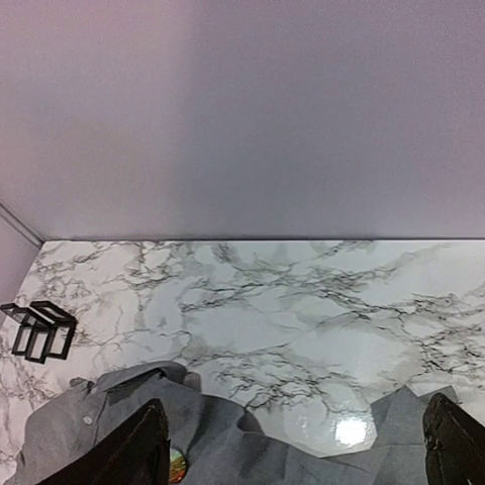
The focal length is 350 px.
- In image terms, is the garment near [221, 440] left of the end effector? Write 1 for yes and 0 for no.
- 1
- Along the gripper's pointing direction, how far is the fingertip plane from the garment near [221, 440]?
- Still 0.133 m.
